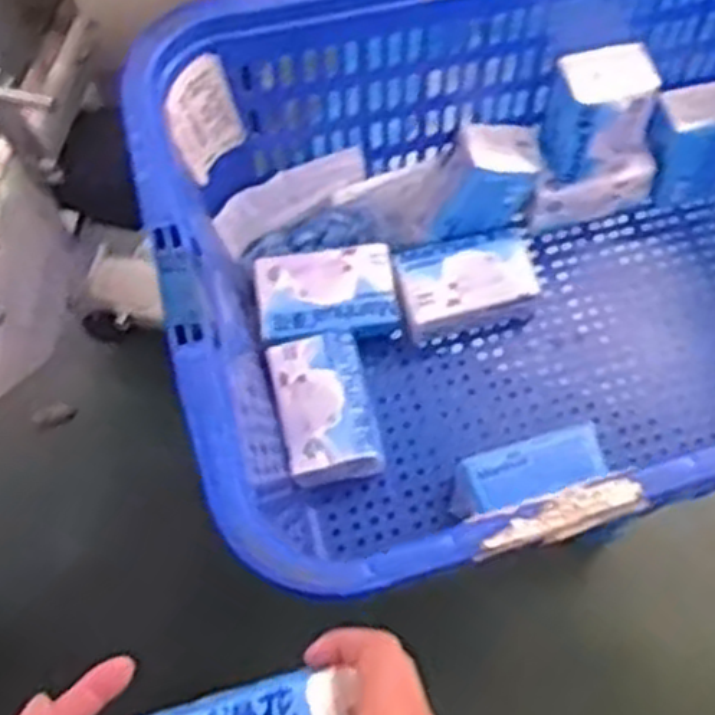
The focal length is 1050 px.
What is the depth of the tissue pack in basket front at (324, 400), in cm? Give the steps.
Edges: (311, 336), (341, 481)
True size ≈ 15.1 cm
Size in the image = sqrt((341 - 311)^2 + (481 - 336)^2) = 148 px
Depth = focal length * true size / size in the image = 1050 * 15.1 / 148 = 107.1 cm
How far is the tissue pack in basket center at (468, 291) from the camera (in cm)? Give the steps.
Edges: (400, 301), (538, 274)
True size ≈ 15.2 cm
Size in the image = sqrt((538 - 400)^2 + (301 - 274)^2) = 141 px
Depth = focal length * true size / size in the image = 1050 * 15.2 / 141 = 113.2 cm
